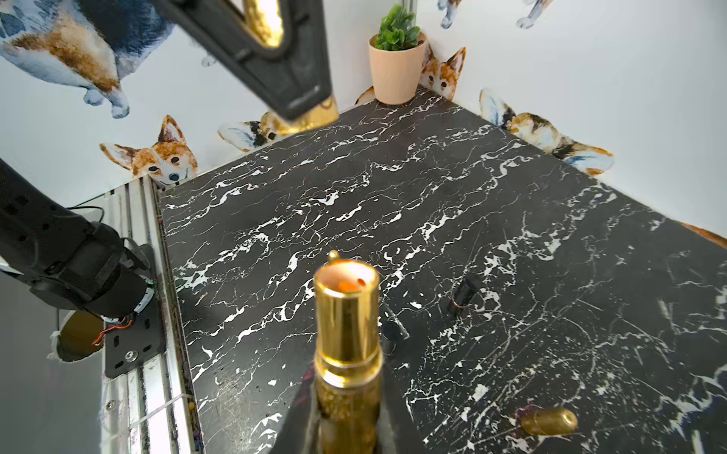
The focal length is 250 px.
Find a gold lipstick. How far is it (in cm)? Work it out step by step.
Location: (349, 358)
Endpoints: (315, 352), (380, 352)
Apparent size = 380 - 315 = 65 px
Real size ≈ 1.6 cm
Depth = focal length · real size / apparent size = 250 · 1.6 / 65 = 6.2 cm
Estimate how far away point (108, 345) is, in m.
0.342
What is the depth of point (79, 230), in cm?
27.7
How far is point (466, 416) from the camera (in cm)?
27.3
